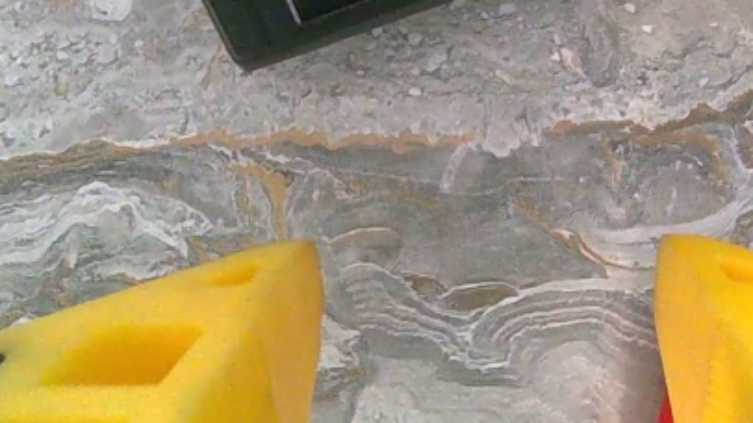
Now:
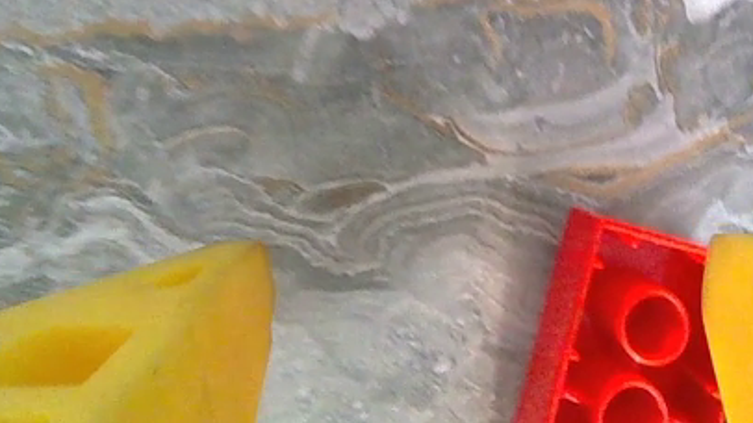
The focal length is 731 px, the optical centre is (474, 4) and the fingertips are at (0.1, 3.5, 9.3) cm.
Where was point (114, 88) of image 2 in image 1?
[293, 187]
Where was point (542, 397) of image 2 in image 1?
out of view
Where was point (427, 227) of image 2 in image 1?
[552, 331]
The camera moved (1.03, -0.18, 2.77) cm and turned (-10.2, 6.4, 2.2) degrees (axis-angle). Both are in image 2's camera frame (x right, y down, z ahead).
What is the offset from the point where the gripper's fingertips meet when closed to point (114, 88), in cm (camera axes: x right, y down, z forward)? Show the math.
Same point in image 1: (293, 187)
Lens distortion: small
Corrected for the turn = (293, 187) rotated by (10.2, -6.4, -2.2) degrees = (215, 65)
Disparity in x = 215 - 114 = 101 px
Pixels from centre = 215 - 474 = -259 px
Depth = (focal length * move right - pixels from centre * move ahead) / disparity = (731 * 1.03 - (-259) * 2.77) / 101 = (752.93 - (-717.43)) / 101 = 1470.36 / 101 = 14.6 cm
Right of the camera = (x - centre x) * depth / focal length = (114 - 474) * 14.6 / 731 = -7.2 cm
Down from the camera = (y - centre y) * depth / focal length = (88 - 4) * 14.6 / 731 = 1.7 cm
Offset = (right, down, depth) - fingertips = (-7.2, 1.7, 14.6) - (0.1, 3.5, 9.3) = (-7.3, -1.8, 5.3) cm
Between the fingers? no
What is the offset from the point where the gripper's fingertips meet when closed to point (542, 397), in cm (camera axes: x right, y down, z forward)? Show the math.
Same point in image 1: out of view, so can't triangulate
Depth by eye: about 13.1 cm
Right of the camera = (x - centre x) * depth / focal length = (542 - 474) * 13.1 / 731 = 1.2 cm
Down from the camera = (y - centre y) * depth / focal length = (397 - 4) * 13.1 / 731 = 7.0 cm
Offset = (right, down, depth) - fingertips = (1.2, 7.0, 13.1) - (0.1, 3.5, 9.3) = (1.1, 3.5, 3.8) cm
Between the fingers? no
